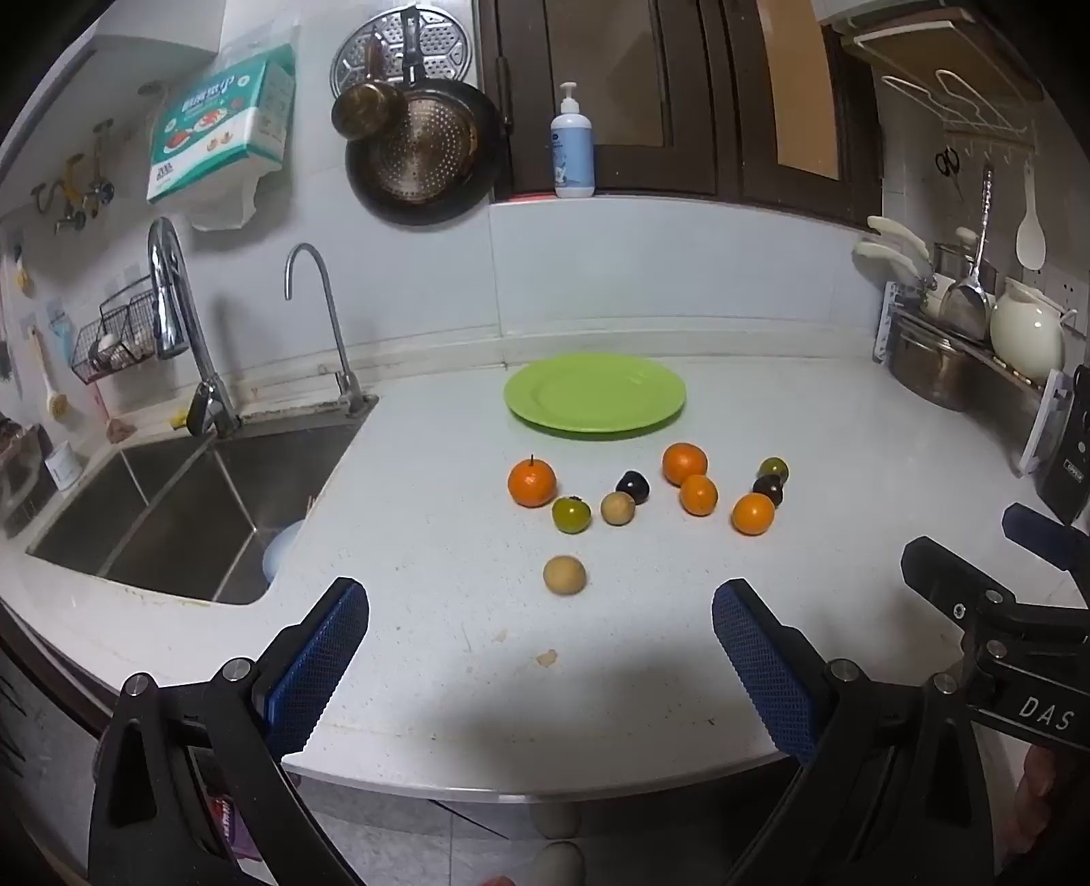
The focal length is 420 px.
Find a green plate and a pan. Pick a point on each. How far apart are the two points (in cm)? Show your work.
Green plate: pixel (573, 392), depth ≈ 51.6 cm
Pan: pixel (433, 167), depth ≈ 43.2 cm
Offset across the image ≈ 34.4 cm
Depth offset = 51.6 − 43.2 = 8.4 cm
Total distance = √(offset across the image² + depth offset²) = √(34.4² + 8.4²) = 35.4 cm
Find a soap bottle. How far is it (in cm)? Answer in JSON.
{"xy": [573, 136], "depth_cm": 44.9}
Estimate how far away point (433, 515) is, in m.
0.35
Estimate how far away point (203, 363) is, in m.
0.50
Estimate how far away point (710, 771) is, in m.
0.16
